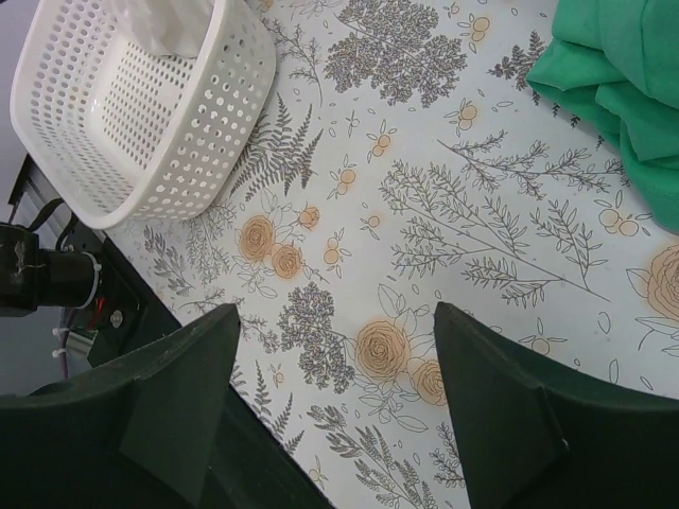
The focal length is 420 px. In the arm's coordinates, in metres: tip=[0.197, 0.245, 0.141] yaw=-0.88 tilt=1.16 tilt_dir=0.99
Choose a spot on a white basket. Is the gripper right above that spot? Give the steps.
White basket: pixel (138, 135)
Where the gripper would land: (453, 325)
Error right in the picture ≈ -0.350 m
Error up in the picture ≈ 0.220 m
Picture right, in the arm's axes = (cos(yaw), sin(yaw)) = (cos(-0.88), sin(-0.88)) = (0.637, -0.771)
Picture up, in the arm's axes = (-sin(yaw), cos(yaw)) = (0.771, 0.637)
Move = error right × picture right + error up × picture up = -0.350 × (0.637, -0.771) + 0.220 × (0.771, 0.637) = (-0.053, 0.410) m
Goal = tip + move = (0.197, 0.245) + (-0.053, 0.410) = (0.144, 0.655) m
Length of the move = √((-0.053)² + 0.410²) = 0.413 m
Lined up (within 0.02 m)? 0.413 ≥ 0.02, so no
